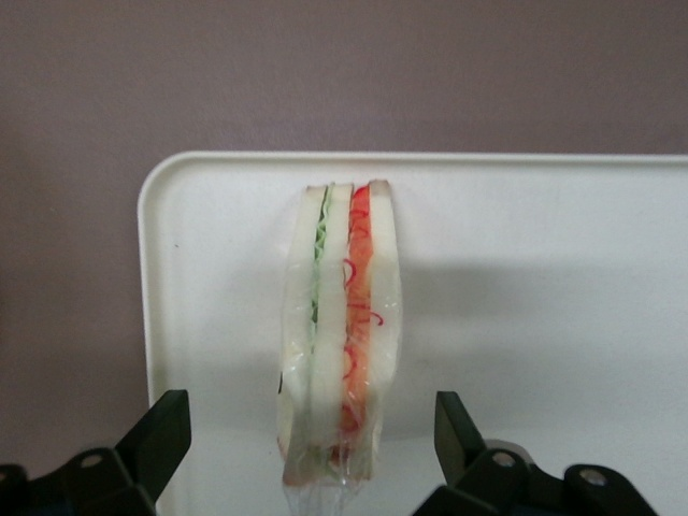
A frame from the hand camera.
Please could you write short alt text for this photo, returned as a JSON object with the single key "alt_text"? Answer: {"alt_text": "A wrapped sandwich with green and reddish-orange fillings on a pale tray, with two black gripper fingers at the bottom of the view."}
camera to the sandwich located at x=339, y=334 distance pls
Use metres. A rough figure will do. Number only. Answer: 0.17
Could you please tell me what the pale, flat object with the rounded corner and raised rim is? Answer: It is a white or cream-coloured tray.
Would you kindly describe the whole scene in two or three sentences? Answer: A sandwich in clear wrapping, with layers of white bread and green and reddish-orange fillings, lies on a pale tray with a rounded corner. The tray rests on a plain brownish surface. Two black gripper fingers reach in from the bottom of the view, one on either side of the sandwich.
